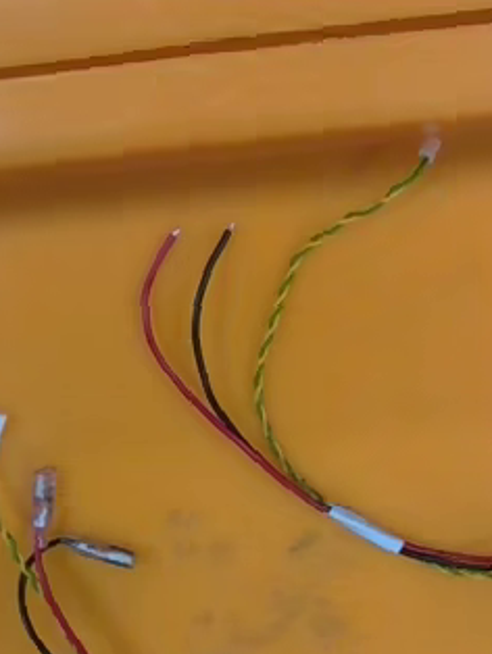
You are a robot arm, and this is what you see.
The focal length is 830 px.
Guess how far the surface at (x=315, y=225) is from the lens. Give it in cm. Tell me briefly. Estimated at 21.7 cm.
is the surface at (x=240, y=371) further away than 40 cm from cam no
Estimate depth: the surface at (x=309, y=132). Give it in cm. Tell me briefly. Its depth is about 15.0 cm.
Give me the depth of the surface at (x=265, y=425). Give it in cm. Tell me briefly. 22.9 cm.
